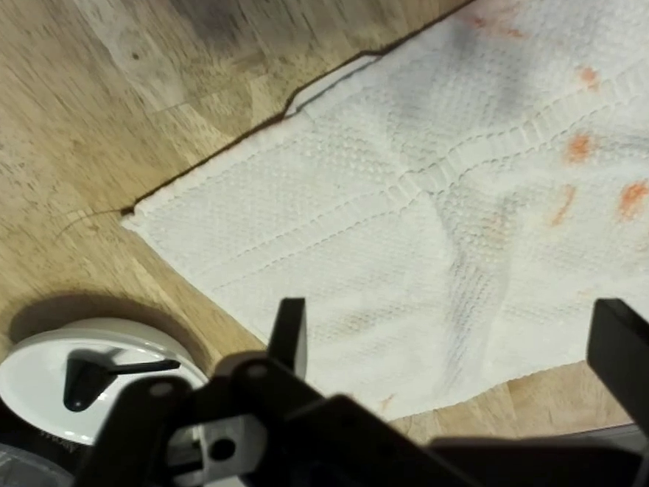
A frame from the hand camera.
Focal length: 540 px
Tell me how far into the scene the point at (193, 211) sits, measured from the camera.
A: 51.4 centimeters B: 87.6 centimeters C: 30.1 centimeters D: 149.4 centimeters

C

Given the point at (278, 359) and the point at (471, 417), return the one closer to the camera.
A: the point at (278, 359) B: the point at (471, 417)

A

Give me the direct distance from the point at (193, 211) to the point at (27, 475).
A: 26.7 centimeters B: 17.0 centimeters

A

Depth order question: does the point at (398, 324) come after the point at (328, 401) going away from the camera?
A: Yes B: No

A

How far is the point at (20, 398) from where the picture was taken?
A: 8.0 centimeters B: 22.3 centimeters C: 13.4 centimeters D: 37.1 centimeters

D

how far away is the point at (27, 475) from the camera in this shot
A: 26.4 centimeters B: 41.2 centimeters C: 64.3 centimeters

B

